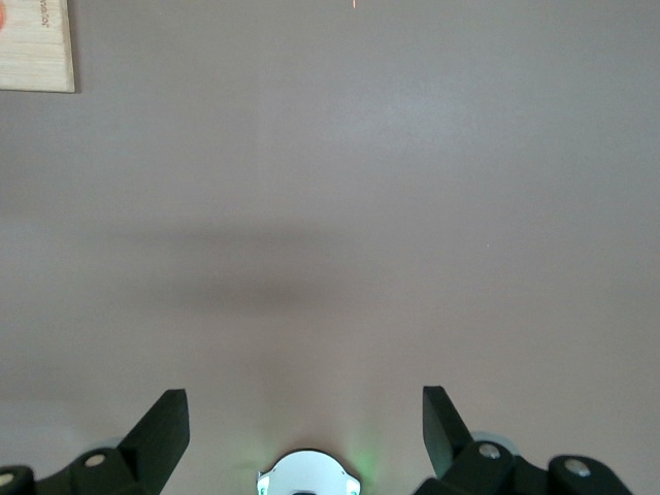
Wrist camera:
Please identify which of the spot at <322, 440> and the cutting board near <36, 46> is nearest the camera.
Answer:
cutting board near <36, 46>
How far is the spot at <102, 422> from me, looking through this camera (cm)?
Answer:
71.8
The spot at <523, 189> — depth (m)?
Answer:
0.609
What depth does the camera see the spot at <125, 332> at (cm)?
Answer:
67.7
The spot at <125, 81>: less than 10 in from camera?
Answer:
No.
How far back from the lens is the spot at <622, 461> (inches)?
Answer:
28.0
